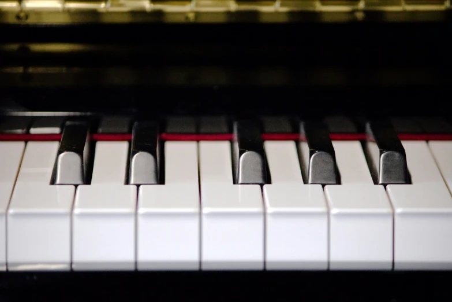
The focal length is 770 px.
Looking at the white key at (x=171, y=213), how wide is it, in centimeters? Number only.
2.3
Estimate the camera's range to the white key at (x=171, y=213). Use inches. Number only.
11.2
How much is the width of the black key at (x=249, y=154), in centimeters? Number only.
1.2
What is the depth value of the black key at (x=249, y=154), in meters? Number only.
0.300
